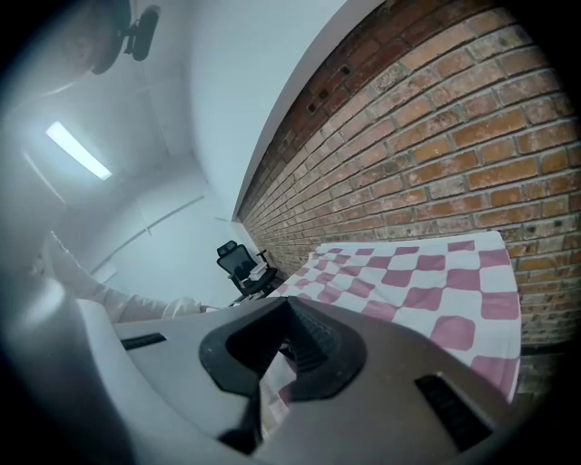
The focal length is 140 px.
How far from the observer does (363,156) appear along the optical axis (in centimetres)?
41.5

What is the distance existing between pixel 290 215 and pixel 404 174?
76.7 centimetres

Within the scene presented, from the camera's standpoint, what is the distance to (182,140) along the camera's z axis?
1.780 metres

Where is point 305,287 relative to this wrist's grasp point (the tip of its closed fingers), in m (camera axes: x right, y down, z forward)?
(0.066, 0.181, 0.440)

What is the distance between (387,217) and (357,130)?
33.5cm

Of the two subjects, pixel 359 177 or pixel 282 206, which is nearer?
pixel 359 177

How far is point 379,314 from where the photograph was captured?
0.854 feet

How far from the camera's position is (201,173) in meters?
2.305

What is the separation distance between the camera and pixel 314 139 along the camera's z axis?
52.1 cm

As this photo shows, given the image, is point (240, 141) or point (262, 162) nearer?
point (240, 141)

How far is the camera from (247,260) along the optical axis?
2166 mm

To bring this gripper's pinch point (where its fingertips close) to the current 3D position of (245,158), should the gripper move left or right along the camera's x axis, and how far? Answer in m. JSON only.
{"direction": "left", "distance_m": 0.276}

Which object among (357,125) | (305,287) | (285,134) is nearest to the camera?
(357,125)

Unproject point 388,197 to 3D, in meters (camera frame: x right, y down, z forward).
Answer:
(0.346, -0.121, 0.425)

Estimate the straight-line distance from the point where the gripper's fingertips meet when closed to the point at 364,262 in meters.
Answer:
0.474

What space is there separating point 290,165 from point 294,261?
3.236 feet

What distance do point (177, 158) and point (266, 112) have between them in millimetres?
2902

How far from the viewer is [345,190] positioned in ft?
1.806

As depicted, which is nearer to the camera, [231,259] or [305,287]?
[305,287]

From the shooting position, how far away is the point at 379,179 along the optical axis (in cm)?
41.5

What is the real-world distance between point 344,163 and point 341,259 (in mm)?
408

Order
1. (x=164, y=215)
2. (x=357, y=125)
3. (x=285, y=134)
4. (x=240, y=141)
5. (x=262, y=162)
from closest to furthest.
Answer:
(x=357, y=125)
(x=285, y=134)
(x=240, y=141)
(x=262, y=162)
(x=164, y=215)

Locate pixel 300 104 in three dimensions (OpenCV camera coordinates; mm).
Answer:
(37, -536, 459)

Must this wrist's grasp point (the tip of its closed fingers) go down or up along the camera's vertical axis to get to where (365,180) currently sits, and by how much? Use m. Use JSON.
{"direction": "up", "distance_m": 0.244}

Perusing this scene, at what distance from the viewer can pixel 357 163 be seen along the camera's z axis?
44.6 centimetres

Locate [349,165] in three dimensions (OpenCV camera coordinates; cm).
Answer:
(22.2, -25.3, 47.7)

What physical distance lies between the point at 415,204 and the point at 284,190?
28.46 inches
